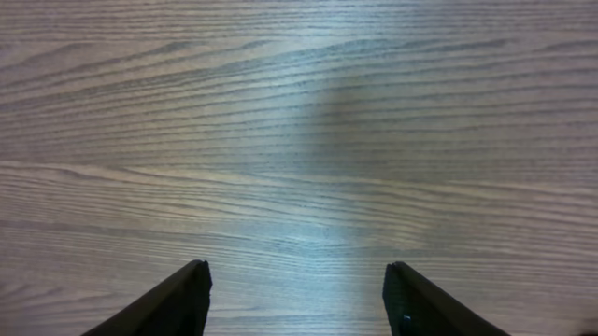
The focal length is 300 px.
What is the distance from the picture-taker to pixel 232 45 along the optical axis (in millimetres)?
260

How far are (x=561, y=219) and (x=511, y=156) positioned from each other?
79 mm

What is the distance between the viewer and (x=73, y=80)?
0.288m

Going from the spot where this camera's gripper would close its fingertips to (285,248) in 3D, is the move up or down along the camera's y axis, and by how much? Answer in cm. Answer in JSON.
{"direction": "down", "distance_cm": 5.1}

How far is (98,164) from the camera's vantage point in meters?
0.313

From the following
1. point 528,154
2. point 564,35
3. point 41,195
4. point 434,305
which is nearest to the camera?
point 434,305

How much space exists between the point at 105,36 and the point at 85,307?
1.083 ft

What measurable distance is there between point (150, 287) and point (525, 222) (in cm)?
40.1

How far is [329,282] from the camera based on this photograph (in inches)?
12.69

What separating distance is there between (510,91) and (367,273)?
0.693 feet

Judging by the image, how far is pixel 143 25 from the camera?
0.264 m

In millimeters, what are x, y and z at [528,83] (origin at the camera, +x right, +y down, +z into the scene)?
(185, -66, 240)

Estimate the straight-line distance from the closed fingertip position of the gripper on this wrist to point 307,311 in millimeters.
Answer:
275

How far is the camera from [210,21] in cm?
25.6

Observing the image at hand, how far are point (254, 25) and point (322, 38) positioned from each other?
0.058 meters

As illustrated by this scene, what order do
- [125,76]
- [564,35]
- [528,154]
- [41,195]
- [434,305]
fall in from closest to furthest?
[434,305] → [564,35] → [528,154] → [125,76] → [41,195]

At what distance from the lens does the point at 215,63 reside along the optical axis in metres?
0.266

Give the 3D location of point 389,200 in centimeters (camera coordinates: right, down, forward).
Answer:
(8.7, 3.2, 28.5)

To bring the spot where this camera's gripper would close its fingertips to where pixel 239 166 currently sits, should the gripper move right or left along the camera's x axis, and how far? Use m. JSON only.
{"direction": "left", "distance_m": 0.054}

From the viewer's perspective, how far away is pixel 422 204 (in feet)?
0.927

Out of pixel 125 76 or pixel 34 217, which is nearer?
pixel 125 76

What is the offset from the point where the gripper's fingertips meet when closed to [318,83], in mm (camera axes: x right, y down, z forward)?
(19, -106, 166)

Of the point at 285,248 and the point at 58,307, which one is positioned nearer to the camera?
the point at 285,248

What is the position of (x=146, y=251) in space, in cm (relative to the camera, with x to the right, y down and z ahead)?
(-16.9, 9.6, 34.1)

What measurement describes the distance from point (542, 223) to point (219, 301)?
1.113 ft

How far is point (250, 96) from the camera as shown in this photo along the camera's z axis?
0.271 m
